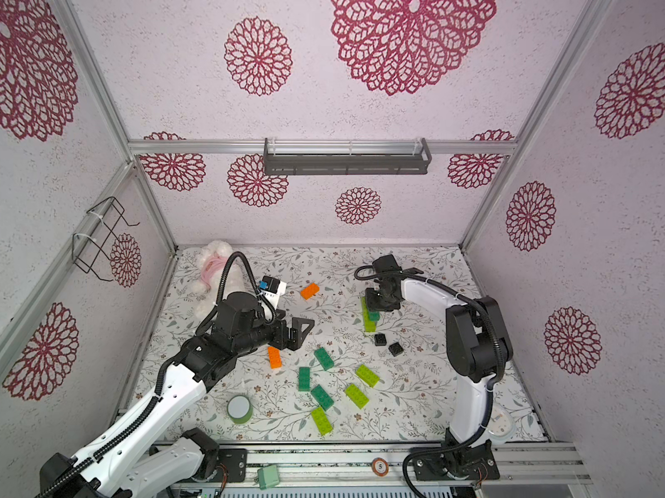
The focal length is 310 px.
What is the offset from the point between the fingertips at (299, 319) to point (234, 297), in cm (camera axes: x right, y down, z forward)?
-11.7, -6.4, -16.4
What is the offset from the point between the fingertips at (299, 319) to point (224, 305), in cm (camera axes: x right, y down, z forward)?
-12.7, -5.2, -19.3
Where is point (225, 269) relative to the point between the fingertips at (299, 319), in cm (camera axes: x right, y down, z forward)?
-12.7, -11.5, -18.8
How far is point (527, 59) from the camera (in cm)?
78.9
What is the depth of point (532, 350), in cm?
92.4
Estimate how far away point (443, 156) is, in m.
0.99
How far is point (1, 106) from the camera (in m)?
0.57
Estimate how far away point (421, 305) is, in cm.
68.1
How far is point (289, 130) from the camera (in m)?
0.92
